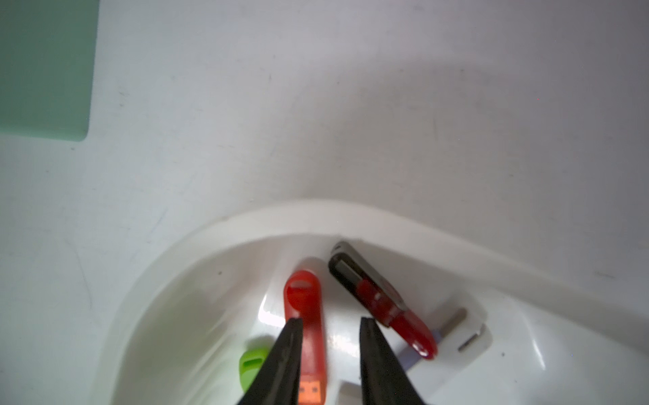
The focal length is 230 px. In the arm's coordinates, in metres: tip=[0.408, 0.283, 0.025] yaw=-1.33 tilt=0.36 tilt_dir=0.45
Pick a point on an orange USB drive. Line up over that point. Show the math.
Orange USB drive: pixel (304, 301)
Going straight down, the gripper lands at: (329, 307)
Error right in the image: about -0.011 m
Error up in the image: about 0.007 m
Image right, in the arm's axes = (cos(yaw), sin(yaw)) = (cos(-1.33), sin(-1.33)) = (0.238, -0.971)
Image up, in the arm's axes = (-sin(yaw), cos(yaw)) = (0.971, 0.238)
Move = error right * image right + error up * image up = -0.011 * (0.238, -0.971) + 0.007 * (0.971, 0.238) = (0.004, 0.012) m
New position = tip + move = (0.408, 0.283) + (0.004, 0.012) = (0.412, 0.295) m
Distance to move = sqrt(0.004^2 + 0.012^2) = 0.013 m
Lined up before the move (within 0.02 m)? 0.013 < 0.02, so yes
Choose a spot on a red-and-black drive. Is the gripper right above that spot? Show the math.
Red-and-black drive: pixel (378, 298)
Going straight down, the gripper lands at: (329, 307)
Error right in the image: about 0.023 m
Error up in the image: about 0.012 m
Image right, in the arm's axes = (cos(yaw), sin(yaw)) = (cos(-1.33), sin(-1.33)) = (0.238, -0.971)
Image up, in the arm's axes = (-sin(yaw), cos(yaw)) = (0.971, 0.238)
Move = error right * image right + error up * image up = 0.023 * (0.238, -0.971) + 0.012 * (0.971, 0.238) = (0.017, -0.019) m
New position = tip + move = (0.408, 0.283) + (0.017, -0.019) = (0.425, 0.264) m
Distance to move = sqrt(0.017^2 + (-0.019)^2) = 0.025 m
Lined up (within 0.02 m)? 0.025 >= 0.02, so no
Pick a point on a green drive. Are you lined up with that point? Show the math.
Green drive: pixel (251, 364)
Going straight down, the gripper lands at: (329, 307)
Error right in the image: about -0.037 m
Error up in the image: about -0.026 m
Image right, in the arm's axes = (cos(yaw), sin(yaw)) = (cos(-1.33), sin(-1.33)) = (0.238, -0.971)
Image up, in the arm's axes = (-sin(yaw), cos(yaw)) = (0.971, 0.238)
Move = error right * image right + error up * image up = -0.037 * (0.238, -0.971) + (-0.026) * (0.971, 0.238) = (-0.034, 0.030) m
New position = tip + move = (0.408, 0.283) + (-0.034, 0.030) = (0.374, 0.313) m
Distance to move = sqrt((-0.034)^2 + 0.030^2) = 0.045 m
Lined up (within 0.02 m)? 0.045 >= 0.02, so no
